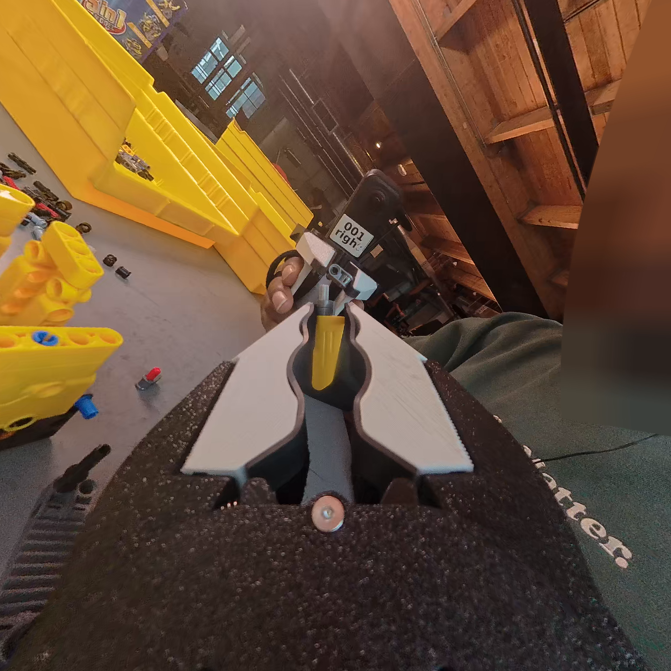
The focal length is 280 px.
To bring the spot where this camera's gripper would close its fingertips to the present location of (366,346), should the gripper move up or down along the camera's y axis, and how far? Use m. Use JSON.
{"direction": "down", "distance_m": 0.018}

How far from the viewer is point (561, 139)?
253.9 cm

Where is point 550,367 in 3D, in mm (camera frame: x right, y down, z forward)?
(233, 35, 304)

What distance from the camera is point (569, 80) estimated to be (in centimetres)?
218.5

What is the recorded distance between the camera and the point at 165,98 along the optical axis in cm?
43.8

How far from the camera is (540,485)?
6.1cm

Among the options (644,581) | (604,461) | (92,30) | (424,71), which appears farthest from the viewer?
(424,71)

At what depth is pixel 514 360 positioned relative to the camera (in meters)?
0.321

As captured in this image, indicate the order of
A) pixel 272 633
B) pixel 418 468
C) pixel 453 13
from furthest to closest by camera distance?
1. pixel 453 13
2. pixel 418 468
3. pixel 272 633

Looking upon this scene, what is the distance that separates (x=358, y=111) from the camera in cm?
459.4

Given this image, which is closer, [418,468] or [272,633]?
[272,633]

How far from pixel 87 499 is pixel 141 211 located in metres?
0.290

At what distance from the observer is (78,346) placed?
79 millimetres

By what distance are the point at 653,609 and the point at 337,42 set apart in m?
5.353

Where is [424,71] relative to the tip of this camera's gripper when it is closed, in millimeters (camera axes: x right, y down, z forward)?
(1010, -2970, 3033)

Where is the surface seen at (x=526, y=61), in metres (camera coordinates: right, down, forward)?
(1.855, -2.658, 2.730)

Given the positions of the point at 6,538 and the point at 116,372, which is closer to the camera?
the point at 6,538

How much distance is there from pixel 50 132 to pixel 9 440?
0.286 m

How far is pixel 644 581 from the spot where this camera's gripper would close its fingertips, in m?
0.236

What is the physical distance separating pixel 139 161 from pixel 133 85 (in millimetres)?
128

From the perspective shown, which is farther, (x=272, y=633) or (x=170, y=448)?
(x=170, y=448)

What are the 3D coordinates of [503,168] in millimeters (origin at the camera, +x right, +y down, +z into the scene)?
(2238, -2224, 3759)

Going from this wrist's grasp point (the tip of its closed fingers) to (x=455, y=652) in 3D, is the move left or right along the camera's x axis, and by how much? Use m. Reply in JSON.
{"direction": "right", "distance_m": 0.016}

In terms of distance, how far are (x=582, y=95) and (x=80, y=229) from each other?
136.14 inches

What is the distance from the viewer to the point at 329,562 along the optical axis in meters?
0.046

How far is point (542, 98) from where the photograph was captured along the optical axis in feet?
9.405

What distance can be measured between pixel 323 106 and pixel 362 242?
5690mm
